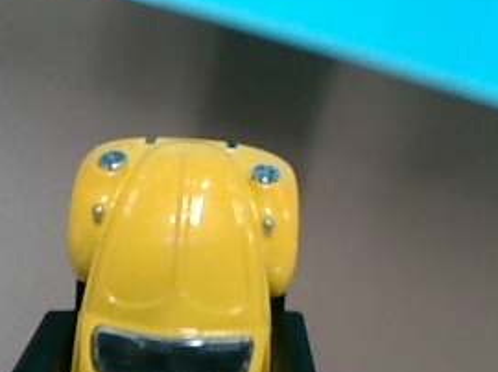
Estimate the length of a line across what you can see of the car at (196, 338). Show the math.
Physical size ≈ 3.7 cm
Endpoints: (76, 332), (270, 342)
Apparent size = √((270 - 76)² + (342 - 332)²) = 194 px
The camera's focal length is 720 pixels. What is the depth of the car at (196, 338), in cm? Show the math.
Distance = focal length · physical size / apparent size = 720 · 3.7 / 194 = 13.7 cm
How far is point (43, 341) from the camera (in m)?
0.14
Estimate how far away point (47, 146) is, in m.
0.30
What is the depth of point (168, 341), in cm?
13.0
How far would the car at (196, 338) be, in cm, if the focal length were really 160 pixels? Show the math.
Distance = focal length · physical size / apparent size = 160 · 3.7 / 194 = 3.1 cm
